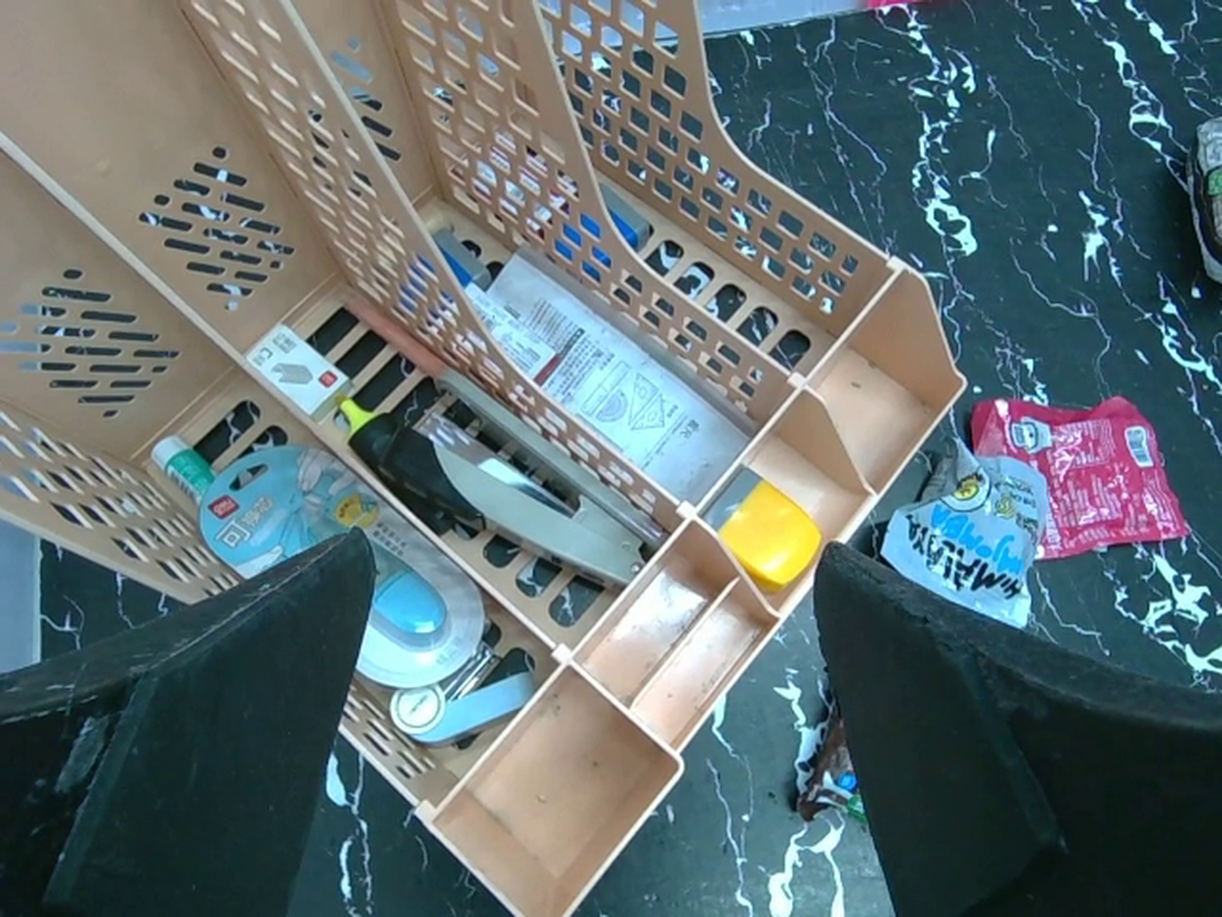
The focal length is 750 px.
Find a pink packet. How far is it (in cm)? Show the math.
Location: (1096, 457)
Opposite edges: (1068, 410), (1091, 549)
Apparent span = sqrt((1091 - 1068)^2 + (549 - 410)^2) = 141 px
Actual span ≈ 7.7 cm
Distance from the camera = focal length * actual span / apparent span = 750 * 7.7 / 141 = 41.0 cm
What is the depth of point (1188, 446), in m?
0.419
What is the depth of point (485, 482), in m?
0.377
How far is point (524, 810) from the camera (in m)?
0.367
